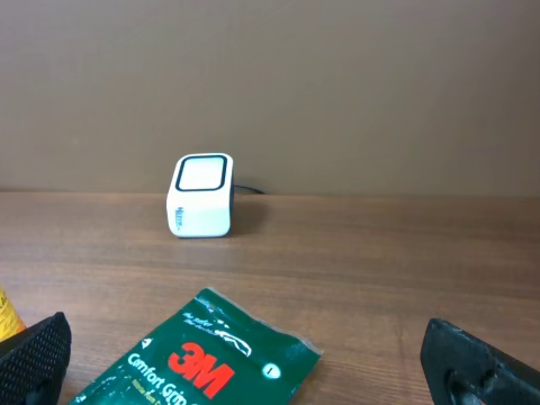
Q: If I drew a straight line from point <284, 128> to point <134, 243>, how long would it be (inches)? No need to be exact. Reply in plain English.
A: Point <134, 243> lies at a distance from point <284, 128> of about 12 inches.
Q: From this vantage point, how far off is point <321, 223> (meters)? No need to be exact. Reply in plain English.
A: Along the camera's viewing axis, point <321, 223> is 0.55 meters out.
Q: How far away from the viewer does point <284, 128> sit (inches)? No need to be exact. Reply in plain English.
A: Measured from the camera, point <284, 128> is 23 inches away.
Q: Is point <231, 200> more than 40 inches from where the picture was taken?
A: no
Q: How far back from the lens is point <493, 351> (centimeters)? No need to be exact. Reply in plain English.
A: The range from the camera to point <493, 351> is 8 centimeters.
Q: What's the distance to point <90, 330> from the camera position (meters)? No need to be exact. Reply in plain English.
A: Seen from the camera, point <90, 330> lies at a depth of 0.36 meters.
